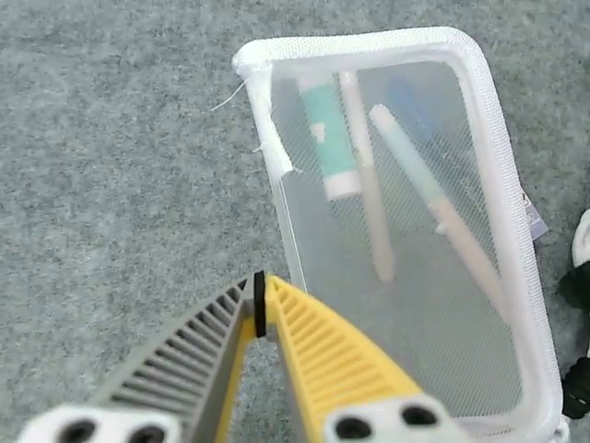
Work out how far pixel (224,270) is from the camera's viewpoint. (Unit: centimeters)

Estimated at 22.7 cm.

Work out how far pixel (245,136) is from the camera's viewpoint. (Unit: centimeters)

Estimated at 23.4 cm.

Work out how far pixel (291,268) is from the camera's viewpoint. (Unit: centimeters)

Estimated at 22.9 cm.

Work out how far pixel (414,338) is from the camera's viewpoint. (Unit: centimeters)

Estimated at 23.0 cm.

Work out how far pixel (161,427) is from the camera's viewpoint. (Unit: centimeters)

Estimated at 7.0 cm.

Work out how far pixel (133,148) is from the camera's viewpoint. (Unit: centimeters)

Estimated at 22.9 cm.

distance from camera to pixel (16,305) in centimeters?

It's roughly 21.9 cm from the lens.

